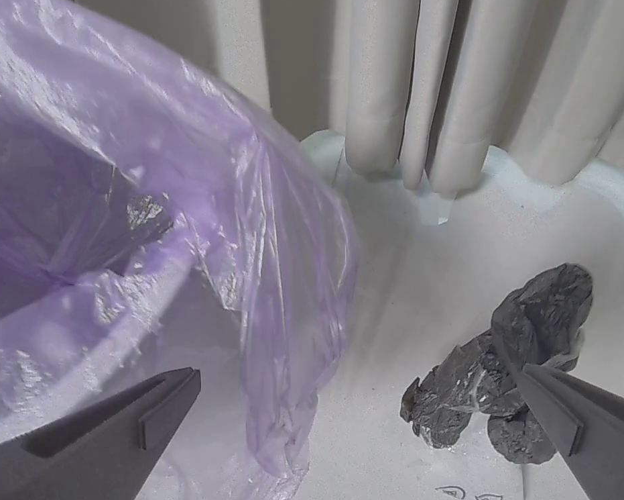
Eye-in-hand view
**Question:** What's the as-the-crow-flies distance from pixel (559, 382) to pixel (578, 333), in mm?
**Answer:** I get 123 mm.

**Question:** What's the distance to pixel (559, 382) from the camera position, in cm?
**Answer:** Roughly 7.3 cm from the viewpoint.

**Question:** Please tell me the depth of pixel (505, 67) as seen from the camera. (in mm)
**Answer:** Roughly 264 mm from the viewpoint.

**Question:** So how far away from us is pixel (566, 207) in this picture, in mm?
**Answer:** The depth is 427 mm.

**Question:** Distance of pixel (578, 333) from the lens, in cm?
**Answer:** I'd say 16.0 cm.

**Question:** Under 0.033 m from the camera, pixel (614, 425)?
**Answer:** no

